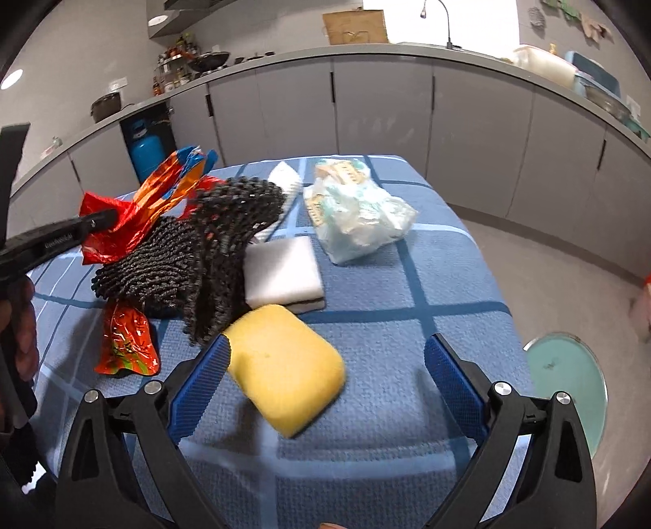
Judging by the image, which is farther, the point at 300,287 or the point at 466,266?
the point at 466,266

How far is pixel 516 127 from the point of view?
65.9 cm

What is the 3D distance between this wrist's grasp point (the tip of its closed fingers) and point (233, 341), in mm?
53

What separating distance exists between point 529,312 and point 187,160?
1.03m

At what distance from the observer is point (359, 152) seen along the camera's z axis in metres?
1.08

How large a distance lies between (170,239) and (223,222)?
0.11 m

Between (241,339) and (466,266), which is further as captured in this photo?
(466,266)

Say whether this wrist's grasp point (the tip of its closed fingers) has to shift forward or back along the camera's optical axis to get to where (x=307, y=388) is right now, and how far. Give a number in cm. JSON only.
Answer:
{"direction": "back", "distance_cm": 2.0}

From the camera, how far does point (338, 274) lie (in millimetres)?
206

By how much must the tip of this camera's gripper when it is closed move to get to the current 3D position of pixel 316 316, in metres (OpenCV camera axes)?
(-0.008, -0.002, 0.048)

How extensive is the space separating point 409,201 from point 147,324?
11.76 inches

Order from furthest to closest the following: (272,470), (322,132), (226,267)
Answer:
(322,132), (226,267), (272,470)

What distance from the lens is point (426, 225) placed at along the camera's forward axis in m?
0.24

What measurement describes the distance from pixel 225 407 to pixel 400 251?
18.6 cm

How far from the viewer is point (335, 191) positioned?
0.636 ft

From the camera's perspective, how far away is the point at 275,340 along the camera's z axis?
129 millimetres

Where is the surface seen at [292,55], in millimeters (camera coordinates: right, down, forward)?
(-152, -958, 829)

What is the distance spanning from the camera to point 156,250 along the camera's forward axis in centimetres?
19.1

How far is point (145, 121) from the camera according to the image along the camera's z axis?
4.140 ft

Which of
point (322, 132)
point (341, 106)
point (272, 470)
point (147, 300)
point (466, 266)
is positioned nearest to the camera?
point (272, 470)

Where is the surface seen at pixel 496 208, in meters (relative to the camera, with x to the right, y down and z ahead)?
(0.781, -0.271, 0.934)

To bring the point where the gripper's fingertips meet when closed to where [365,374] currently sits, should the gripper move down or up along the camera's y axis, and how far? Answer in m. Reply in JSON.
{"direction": "down", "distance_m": 0.028}

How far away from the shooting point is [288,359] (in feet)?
0.40

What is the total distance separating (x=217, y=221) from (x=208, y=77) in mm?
1546

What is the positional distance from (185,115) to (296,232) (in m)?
1.71

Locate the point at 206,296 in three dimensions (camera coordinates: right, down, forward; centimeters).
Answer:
(-6.8, 1.6, 13.0)

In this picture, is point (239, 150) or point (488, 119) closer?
point (488, 119)
